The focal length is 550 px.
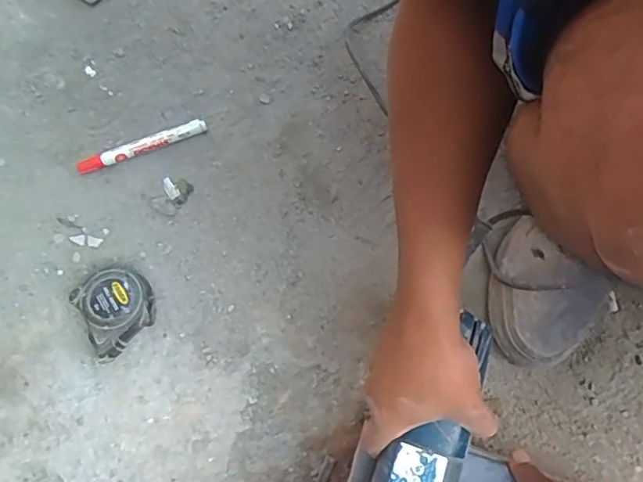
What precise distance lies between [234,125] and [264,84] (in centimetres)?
6.3

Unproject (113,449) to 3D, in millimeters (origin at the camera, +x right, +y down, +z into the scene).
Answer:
(-202, 202, 536)

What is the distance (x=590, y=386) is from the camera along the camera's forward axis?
56.6 cm

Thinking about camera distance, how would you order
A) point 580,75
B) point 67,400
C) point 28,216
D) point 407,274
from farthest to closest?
point 28,216 → point 67,400 → point 407,274 → point 580,75

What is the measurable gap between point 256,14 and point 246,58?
59 mm

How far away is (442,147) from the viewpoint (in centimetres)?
34.9

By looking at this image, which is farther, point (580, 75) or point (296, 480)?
point (296, 480)

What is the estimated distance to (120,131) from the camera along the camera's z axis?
0.637 m

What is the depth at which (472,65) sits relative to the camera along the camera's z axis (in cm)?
32.7

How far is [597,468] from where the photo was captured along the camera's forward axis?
1.789 feet

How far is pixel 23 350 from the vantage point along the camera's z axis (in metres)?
0.569

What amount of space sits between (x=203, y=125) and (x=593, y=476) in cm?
55.0

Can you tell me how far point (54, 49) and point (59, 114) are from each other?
88 mm

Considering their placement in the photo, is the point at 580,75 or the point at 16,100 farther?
the point at 16,100

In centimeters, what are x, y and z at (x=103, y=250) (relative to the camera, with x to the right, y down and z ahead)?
(-23.7, 1.1, 60.1)

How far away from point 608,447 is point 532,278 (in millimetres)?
185

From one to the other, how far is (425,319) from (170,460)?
0.312 meters

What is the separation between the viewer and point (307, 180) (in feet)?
2.044

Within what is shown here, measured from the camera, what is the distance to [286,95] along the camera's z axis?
65.6 cm

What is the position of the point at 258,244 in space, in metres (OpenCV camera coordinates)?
(-0.068, 0.004, 0.600)

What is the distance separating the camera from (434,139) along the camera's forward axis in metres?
0.346

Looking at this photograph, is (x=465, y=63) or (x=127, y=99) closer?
(x=465, y=63)

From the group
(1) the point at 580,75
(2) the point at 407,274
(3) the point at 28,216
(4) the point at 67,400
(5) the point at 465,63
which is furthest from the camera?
(3) the point at 28,216
